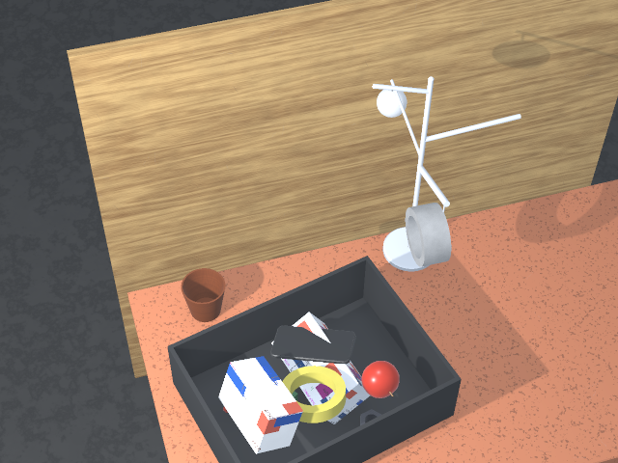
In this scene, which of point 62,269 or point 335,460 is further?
point 62,269

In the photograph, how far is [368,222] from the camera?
9.206 feet

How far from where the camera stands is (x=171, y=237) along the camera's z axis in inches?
103.56

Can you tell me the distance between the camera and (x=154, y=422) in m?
2.946

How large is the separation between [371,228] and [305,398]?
87.8 centimetres

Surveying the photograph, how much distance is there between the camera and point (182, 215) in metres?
2.583

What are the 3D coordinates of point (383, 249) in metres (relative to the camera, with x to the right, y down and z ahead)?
(0.145, 0.035, 2.220)

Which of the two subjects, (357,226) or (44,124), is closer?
(357,226)

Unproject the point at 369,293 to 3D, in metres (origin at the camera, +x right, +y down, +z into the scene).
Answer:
(0.112, 0.116, 2.121)

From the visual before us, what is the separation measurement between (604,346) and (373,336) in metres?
0.425

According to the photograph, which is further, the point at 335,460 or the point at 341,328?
the point at 341,328

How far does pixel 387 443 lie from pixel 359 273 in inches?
12.67

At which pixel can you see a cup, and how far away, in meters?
[204, 293], 2.147 meters

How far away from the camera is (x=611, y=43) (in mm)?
2564

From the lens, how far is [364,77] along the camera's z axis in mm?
2415

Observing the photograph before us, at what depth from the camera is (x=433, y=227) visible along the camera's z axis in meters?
1.942

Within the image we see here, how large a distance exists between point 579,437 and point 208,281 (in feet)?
2.370

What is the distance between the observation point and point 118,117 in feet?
7.528
